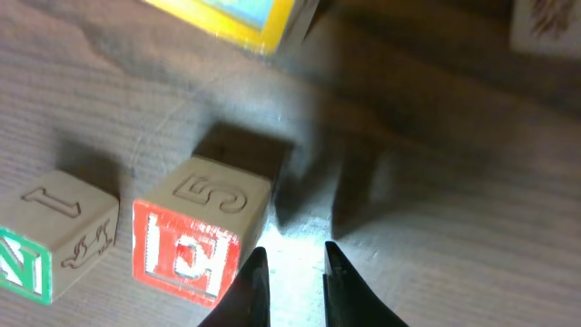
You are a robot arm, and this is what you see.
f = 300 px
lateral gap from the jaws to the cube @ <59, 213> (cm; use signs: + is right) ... -8
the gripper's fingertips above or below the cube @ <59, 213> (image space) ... below
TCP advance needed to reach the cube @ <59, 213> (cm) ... 1
